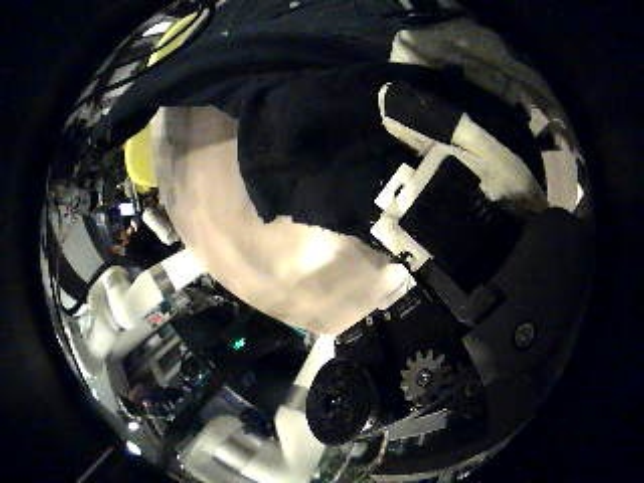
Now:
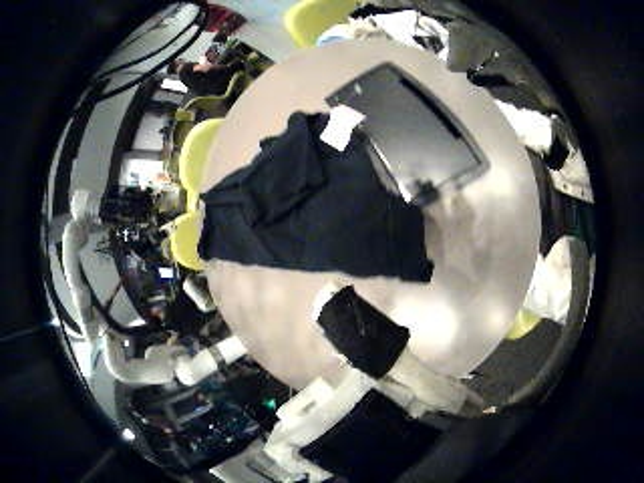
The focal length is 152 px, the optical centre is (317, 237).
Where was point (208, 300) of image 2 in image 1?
[171, 230]
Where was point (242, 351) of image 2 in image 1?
[196, 271]
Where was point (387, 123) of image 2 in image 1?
out of view
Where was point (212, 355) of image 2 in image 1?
[154, 276]
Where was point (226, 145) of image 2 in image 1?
out of view
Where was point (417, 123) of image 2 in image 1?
out of view
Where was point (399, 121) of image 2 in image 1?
out of view
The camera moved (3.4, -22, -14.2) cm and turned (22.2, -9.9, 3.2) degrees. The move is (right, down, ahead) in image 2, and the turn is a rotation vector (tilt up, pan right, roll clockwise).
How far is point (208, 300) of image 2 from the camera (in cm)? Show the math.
Match in image 1: (171, 230)
Lens distortion: too large to triangulate
Estimated depth ≈ 129.8 cm
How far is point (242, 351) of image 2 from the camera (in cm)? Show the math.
Match in image 1: (196, 271)
Lens distortion: too large to triangulate
Estimated depth ≈ 49.1 cm
